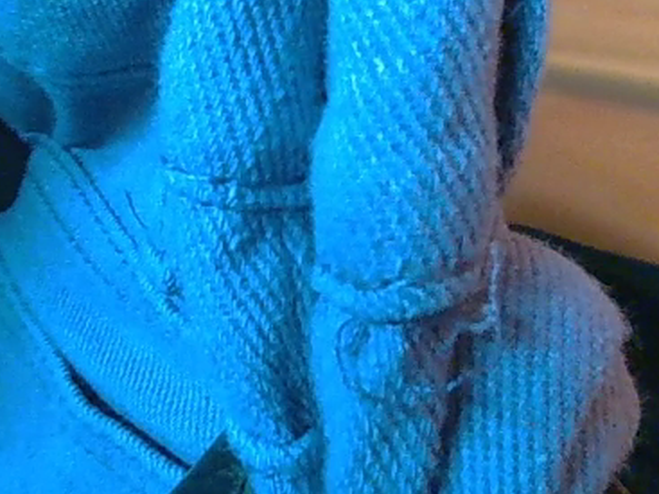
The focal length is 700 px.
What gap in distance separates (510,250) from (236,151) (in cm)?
2.6

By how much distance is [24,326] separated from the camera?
0.494 ft

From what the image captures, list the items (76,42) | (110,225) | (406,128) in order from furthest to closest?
1. (110,225)
2. (76,42)
3. (406,128)

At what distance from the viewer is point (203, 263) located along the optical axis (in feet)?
0.208

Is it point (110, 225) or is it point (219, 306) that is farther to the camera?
point (110, 225)

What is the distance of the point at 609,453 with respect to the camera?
0.202ft

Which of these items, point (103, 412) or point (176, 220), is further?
point (103, 412)

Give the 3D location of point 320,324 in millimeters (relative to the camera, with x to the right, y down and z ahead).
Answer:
(-1, 7, 61)

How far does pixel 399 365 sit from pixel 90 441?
0.099 meters

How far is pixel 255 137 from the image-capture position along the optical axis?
60 millimetres

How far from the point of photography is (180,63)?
0.060 meters

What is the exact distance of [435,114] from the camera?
0.054 meters

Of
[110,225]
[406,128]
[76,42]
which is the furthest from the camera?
[110,225]

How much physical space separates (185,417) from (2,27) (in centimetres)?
7.6

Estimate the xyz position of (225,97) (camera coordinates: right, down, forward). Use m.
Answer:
(-0.009, -0.013, 0.059)

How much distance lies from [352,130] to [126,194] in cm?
9.9

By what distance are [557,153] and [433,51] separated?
1.047 ft

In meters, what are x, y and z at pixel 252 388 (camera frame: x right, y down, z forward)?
(-0.007, 0.013, 0.065)

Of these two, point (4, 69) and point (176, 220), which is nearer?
point (176, 220)

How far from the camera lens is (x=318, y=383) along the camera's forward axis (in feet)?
0.204

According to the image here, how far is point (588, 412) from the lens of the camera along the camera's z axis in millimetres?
60

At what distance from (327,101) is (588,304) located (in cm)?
3.0

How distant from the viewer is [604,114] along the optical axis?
1.046ft
